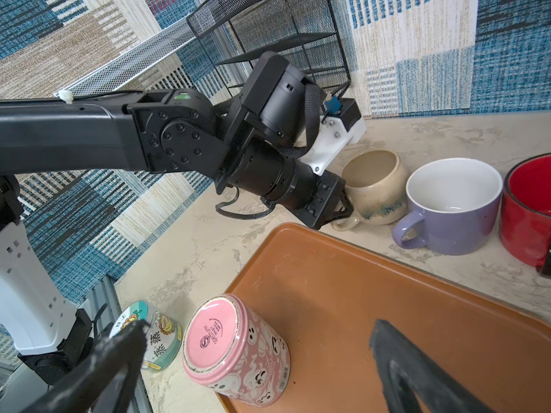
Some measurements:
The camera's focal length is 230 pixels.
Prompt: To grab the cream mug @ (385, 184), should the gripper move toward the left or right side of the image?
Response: right

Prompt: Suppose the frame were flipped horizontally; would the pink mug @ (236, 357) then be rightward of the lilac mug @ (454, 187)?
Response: yes

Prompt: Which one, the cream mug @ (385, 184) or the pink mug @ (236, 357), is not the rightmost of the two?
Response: the pink mug

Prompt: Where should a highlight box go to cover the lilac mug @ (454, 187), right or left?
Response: right

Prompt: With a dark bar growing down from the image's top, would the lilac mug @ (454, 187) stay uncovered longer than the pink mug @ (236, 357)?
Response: no

